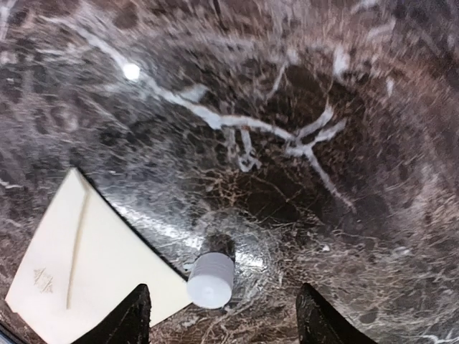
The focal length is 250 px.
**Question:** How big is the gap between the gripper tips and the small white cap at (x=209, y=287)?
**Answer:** 20mm

